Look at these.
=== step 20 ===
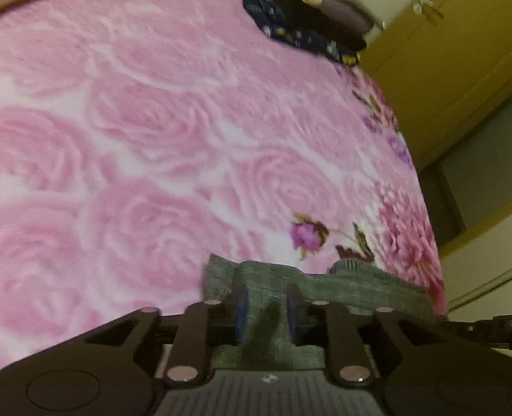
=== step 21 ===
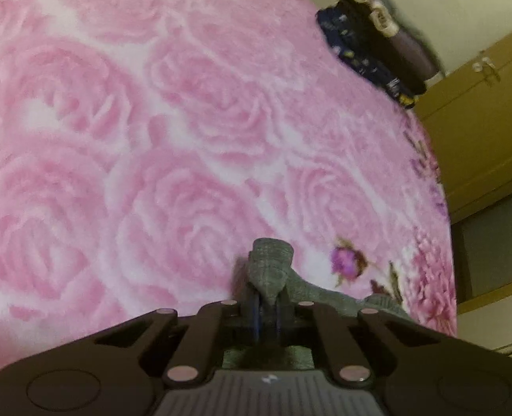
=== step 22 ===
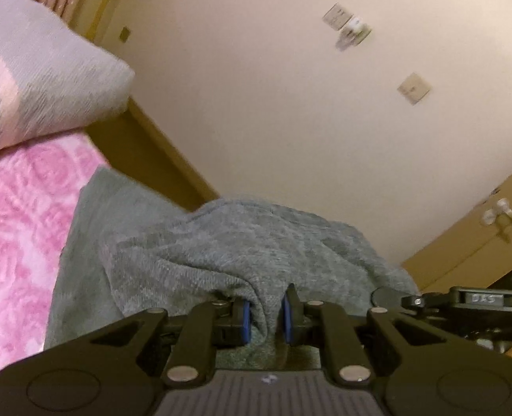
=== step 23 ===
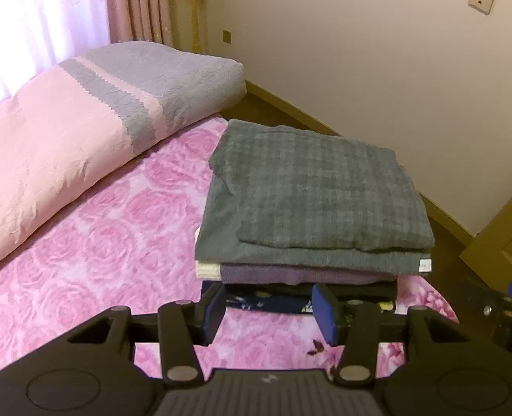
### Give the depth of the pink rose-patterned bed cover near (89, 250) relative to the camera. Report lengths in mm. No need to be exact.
Along the camera's viewing axis, the pink rose-patterned bed cover near (89, 250) is 526 mm out.

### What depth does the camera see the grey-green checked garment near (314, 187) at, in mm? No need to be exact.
The estimated depth of the grey-green checked garment near (314, 187) from the camera is 362 mm.

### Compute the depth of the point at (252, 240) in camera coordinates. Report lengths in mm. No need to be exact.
The picture puts the point at (252, 240) at a depth of 344 mm.

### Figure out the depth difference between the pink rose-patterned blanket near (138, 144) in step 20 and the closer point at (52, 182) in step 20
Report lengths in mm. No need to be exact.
With the point at (52, 182) in step 20 set to zero depth, the pink rose-patterned blanket near (138, 144) in step 20 sits at 58 mm.

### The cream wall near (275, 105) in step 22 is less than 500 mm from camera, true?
No

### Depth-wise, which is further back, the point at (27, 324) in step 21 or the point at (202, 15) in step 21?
Between the point at (27, 324) in step 21 and the point at (202, 15) in step 21, the one lying at greater depth is the point at (202, 15) in step 21.

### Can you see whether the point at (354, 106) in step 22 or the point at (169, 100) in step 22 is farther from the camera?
Of the point at (354, 106) in step 22 and the point at (169, 100) in step 22, the more remote from the camera is the point at (169, 100) in step 22.

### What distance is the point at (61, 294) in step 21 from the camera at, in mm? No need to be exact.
The distance from the camera to the point at (61, 294) in step 21 is 110 mm.

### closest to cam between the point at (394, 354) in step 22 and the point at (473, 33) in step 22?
Comparing the point at (394, 354) in step 22 and the point at (473, 33) in step 22, the smaller distance from the camera belongs to the point at (394, 354) in step 22.

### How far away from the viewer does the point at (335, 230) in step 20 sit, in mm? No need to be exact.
Looking through the camera, the point at (335, 230) in step 20 is about 295 mm away.

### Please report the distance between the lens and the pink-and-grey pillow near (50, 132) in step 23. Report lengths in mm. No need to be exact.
From the lens, the pink-and-grey pillow near (50, 132) in step 23 is about 602 mm away.

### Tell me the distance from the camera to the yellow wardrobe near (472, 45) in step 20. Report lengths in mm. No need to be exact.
The camera is separated from the yellow wardrobe near (472, 45) in step 20 by 1120 mm.

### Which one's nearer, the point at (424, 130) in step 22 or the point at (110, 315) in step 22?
Weighing the point at (424, 130) in step 22 against the point at (110, 315) in step 22 for camera distance, the nearer is the point at (110, 315) in step 22.

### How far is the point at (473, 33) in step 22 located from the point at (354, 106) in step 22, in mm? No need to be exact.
From the point at (473, 33) in step 22 to the point at (354, 106) in step 22 it is 592 mm.

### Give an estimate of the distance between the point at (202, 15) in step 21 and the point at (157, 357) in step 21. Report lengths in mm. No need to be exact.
As the crow flies, the point at (202, 15) in step 21 to the point at (157, 357) in step 21 is 369 mm.

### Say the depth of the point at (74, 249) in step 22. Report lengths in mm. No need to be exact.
Measured from the camera, the point at (74, 249) in step 22 is 190 mm away.

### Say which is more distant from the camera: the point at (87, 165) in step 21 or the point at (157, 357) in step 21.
Checking the point at (87, 165) in step 21 against the point at (157, 357) in step 21, the farther from the camera turns out to be the point at (87, 165) in step 21.

